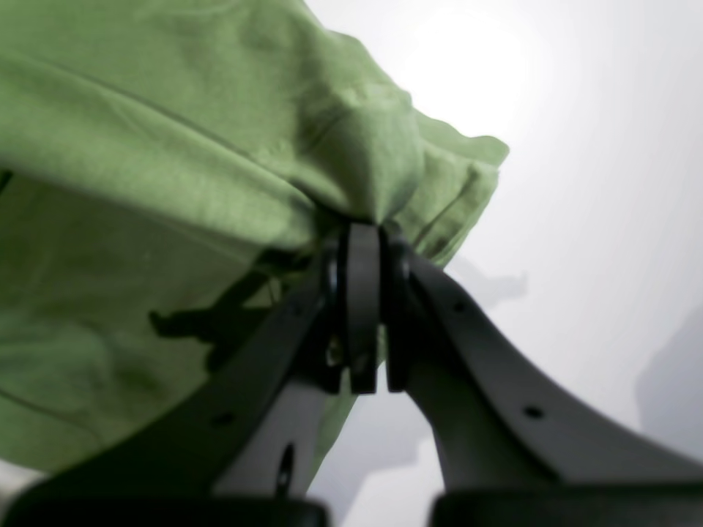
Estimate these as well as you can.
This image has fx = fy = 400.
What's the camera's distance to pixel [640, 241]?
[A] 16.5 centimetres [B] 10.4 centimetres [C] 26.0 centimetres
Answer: [C] 26.0 centimetres
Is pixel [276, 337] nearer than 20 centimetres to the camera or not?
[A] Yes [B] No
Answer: [A] Yes
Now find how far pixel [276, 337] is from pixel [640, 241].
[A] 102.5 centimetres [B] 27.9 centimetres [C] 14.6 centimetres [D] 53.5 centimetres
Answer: [B] 27.9 centimetres
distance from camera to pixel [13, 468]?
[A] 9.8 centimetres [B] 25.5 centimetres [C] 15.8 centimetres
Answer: [C] 15.8 centimetres
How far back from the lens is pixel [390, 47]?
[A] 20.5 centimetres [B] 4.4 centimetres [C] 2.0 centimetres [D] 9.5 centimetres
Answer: [A] 20.5 centimetres
